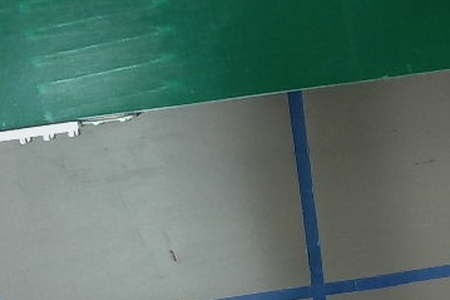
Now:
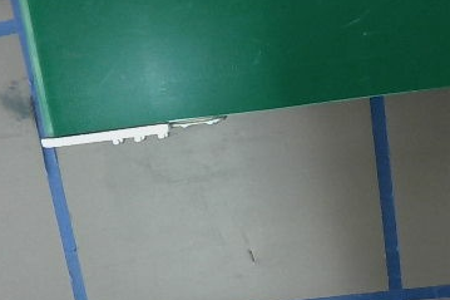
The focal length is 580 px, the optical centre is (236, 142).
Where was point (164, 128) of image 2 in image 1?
[74, 126]
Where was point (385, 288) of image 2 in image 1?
[307, 283]
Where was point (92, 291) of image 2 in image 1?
[5, 299]
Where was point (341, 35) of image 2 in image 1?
[253, 29]
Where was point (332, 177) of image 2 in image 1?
[253, 173]
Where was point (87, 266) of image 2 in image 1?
out of view
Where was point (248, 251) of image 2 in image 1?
[169, 251]
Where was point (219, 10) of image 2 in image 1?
[128, 3]
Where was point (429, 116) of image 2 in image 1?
[346, 110]
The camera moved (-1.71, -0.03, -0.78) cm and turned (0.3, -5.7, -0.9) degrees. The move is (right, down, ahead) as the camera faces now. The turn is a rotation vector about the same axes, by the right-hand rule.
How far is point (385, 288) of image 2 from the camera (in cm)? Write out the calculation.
In image 1: (307, 283)
Lens distortion: small
Corrected for the turn = (307, 283) rotated by (-0.3, 5.7, 0.9) degrees = (364, 290)
Disparity in x = 364 - 385 = -21 px
Pixels from centre = 364 - 236 = 128 px
Depth = (focal length * move right - pixels from centre * move ahead) / disparity = (580 * (-1.71) - 128 * (-0.78)) / (-21) = (-991.8 - (-99.84)) / (-21) = -891.96 / (-21) = 42.5 cm
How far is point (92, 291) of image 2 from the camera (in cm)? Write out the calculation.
In image 1: (5, 299)
Lens distortion: small
Corrected for the turn = (5, 299) rotated by (-0.3, 5.7, 0.9) degrees = (67, 294)
Disparity in x = 67 - 92 = -25 px
Pixels from centre = 67 - 236 = -169 px
Depth = (focal length * move right - pixels from centre * move ahead) / disparity = (580 * (-1.71) - (-169) * (-0.78)) / (-25) = (-991.8 - 131.82) / (-25) = -1123.62 / (-25) = 44.9 cm
